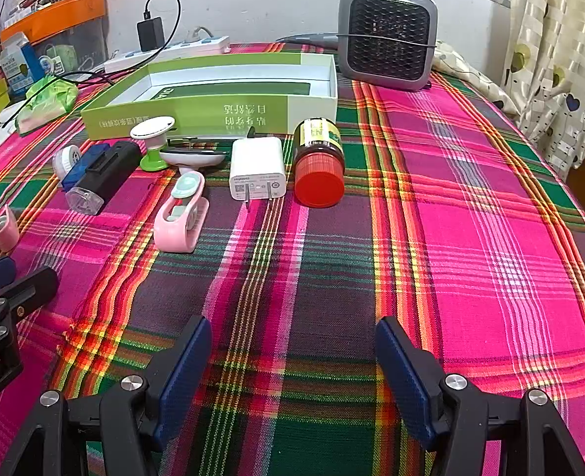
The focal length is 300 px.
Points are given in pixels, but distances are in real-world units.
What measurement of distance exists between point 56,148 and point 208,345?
301 mm

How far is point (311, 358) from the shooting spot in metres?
0.114

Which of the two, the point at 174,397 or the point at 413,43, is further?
the point at 413,43

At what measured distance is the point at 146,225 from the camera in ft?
0.541

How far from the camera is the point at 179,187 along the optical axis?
6.12 inches

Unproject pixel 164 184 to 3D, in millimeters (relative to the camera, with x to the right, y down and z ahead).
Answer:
(-87, -36, 191)

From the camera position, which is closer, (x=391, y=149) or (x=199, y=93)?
(x=391, y=149)

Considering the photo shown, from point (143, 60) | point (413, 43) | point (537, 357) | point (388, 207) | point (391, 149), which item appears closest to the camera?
point (537, 357)

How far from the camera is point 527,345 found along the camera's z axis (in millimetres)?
109

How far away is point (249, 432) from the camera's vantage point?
3.65 inches

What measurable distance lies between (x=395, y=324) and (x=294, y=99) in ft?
0.576

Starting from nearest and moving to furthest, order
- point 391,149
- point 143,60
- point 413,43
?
point 391,149
point 413,43
point 143,60

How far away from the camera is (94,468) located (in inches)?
2.89

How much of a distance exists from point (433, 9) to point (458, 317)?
1.094 ft

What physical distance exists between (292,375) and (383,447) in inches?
1.79

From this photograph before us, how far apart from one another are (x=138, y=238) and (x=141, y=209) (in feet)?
0.086

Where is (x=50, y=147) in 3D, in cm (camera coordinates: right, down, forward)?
(-27.6, -10.5, 25.3)

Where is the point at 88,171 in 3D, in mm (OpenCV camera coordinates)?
(-142, -47, 172)

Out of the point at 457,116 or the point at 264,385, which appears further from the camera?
the point at 457,116

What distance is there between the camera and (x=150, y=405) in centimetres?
6.5

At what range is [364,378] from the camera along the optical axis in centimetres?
10.7

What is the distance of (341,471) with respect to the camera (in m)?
0.082

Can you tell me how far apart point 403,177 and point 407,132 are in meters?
0.079
